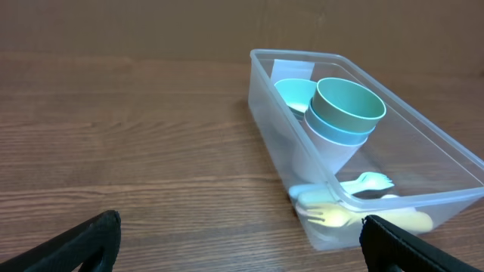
How far do I shift left or right to line up with the pale utensil at pixel <333, 216>?
A) 80 millimeters left
B) 80 millimeters right
-> B
Looking at this frame, how far are the fingertips from the container at pixel <409, 151>?
A) 319 millimeters
B) 2175 millimeters
C) 1147 millimeters
D) 605 millimeters
-> A
How far in front of the end effector tip, along its axis, is the pale utensil at pixel <333, 216>?
A) 41 millimeters
B) 91 millimeters
-> B
